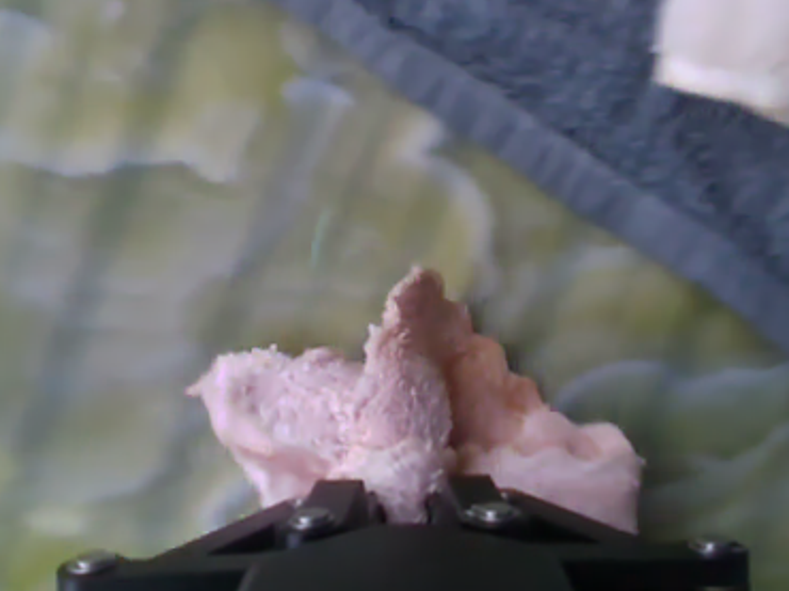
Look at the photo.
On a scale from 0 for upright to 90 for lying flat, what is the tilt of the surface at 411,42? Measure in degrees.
About 78 deg.
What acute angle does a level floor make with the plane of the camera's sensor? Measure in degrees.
About 14 deg.
